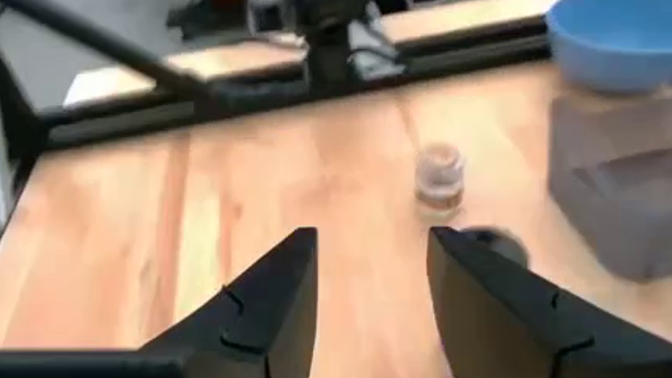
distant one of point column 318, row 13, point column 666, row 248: point column 318, row 13
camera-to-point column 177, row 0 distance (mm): 2776
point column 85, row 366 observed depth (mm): 35
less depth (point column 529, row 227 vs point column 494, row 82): point column 529, row 227
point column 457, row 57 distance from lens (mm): 598
